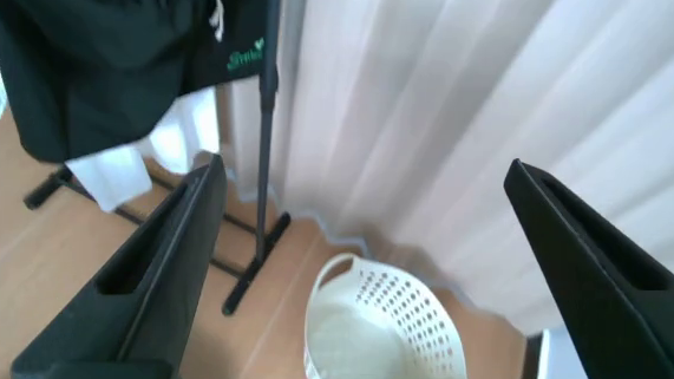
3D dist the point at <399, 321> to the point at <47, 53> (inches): 42.7
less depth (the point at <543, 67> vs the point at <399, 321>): point at <543, 67>
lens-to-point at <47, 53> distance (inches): 19.8
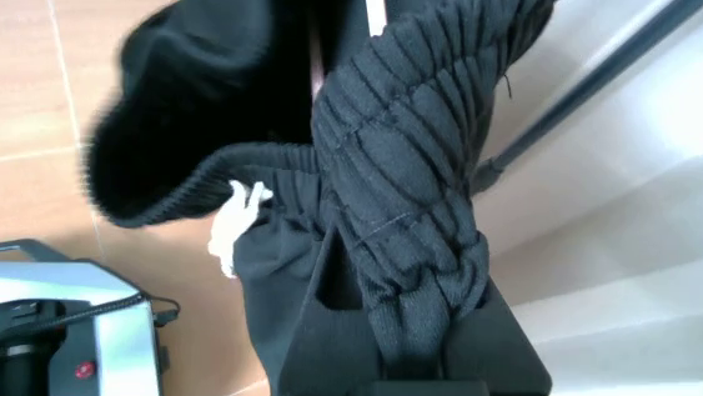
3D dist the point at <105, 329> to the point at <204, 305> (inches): 11.8
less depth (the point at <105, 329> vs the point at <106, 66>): point at <105, 329>
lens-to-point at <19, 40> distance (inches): 48.4
